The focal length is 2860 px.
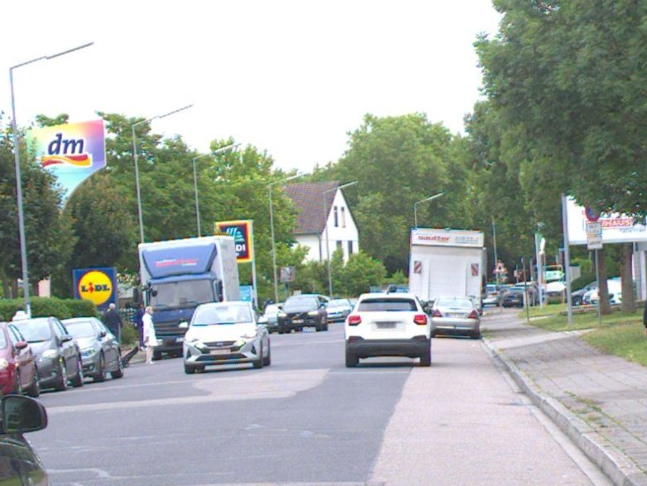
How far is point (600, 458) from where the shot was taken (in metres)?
26.2

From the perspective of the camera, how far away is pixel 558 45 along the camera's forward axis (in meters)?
59.1

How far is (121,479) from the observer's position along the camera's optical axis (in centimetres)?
2429

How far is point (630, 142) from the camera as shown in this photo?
57.9 meters

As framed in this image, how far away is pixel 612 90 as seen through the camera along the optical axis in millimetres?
57730

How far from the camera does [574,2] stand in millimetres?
60990

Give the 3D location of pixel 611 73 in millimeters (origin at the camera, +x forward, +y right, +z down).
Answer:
(58159, 5863, -3433)

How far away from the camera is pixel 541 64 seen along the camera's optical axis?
59.5 meters

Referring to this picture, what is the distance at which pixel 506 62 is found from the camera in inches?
2454

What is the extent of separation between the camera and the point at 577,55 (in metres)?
58.6
